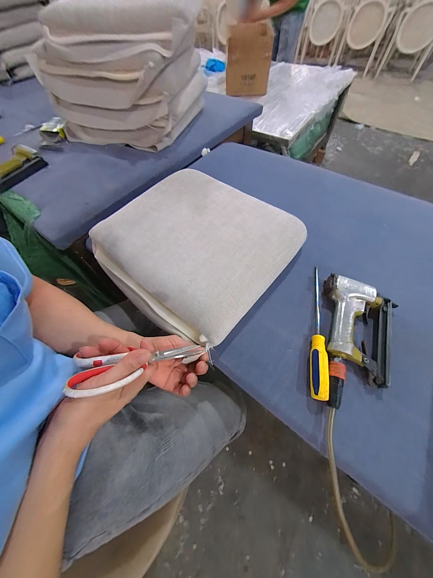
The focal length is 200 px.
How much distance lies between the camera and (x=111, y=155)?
0.717 meters

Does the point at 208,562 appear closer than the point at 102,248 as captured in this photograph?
No

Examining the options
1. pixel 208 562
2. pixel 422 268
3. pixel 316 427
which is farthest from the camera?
pixel 208 562

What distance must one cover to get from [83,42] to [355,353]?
1094mm

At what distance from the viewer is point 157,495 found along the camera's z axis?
13.24 inches

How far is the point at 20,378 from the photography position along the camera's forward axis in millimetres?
248

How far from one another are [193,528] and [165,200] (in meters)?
1.182

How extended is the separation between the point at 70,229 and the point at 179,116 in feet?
1.725

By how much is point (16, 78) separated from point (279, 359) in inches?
77.78

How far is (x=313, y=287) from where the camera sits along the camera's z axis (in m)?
0.473

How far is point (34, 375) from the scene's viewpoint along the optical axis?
0.876ft

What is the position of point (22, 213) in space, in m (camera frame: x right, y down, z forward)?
(-0.559, -0.218, 0.583)

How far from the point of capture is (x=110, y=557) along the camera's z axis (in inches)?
14.38

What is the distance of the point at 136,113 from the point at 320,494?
156.7 centimetres

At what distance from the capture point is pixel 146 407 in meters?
0.414

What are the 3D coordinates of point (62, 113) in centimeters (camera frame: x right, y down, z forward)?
(-55.8, -63.3, 73.0)

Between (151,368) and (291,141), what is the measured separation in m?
1.290

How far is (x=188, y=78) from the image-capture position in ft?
2.249

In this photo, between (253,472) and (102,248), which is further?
(253,472)

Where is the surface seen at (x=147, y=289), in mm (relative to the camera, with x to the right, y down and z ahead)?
(-156, 2, 457)

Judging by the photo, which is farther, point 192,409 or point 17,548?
point 192,409

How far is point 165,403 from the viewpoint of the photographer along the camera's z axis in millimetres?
427

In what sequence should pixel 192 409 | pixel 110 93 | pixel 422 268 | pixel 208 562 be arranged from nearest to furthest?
pixel 192 409, pixel 422 268, pixel 110 93, pixel 208 562
